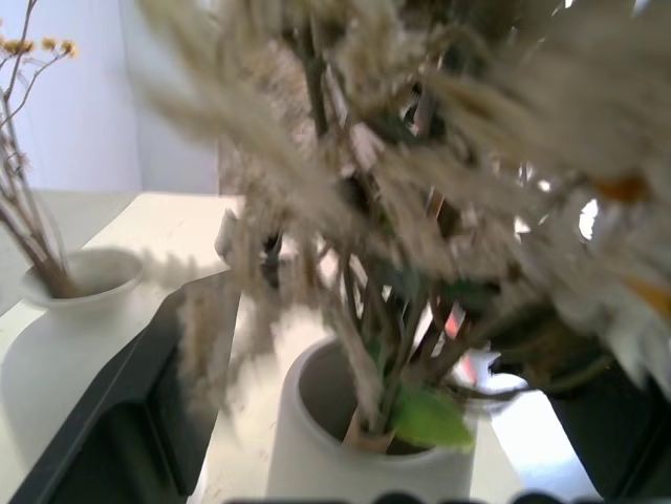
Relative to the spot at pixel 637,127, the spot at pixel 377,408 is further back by six centimetres.
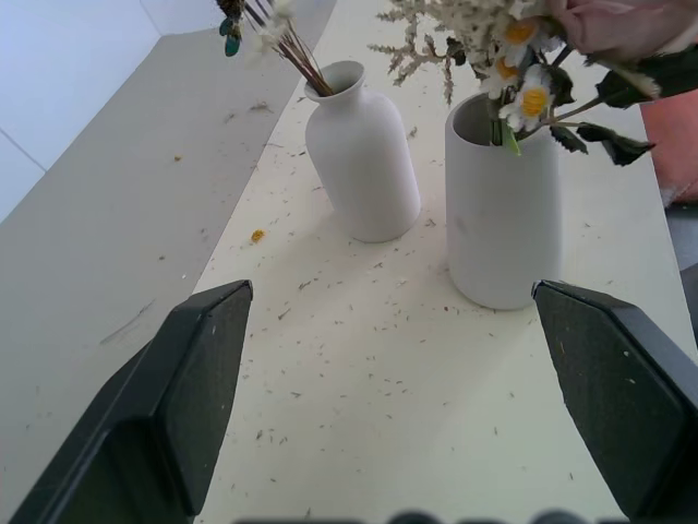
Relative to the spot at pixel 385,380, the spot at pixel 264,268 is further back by ten centimetres.
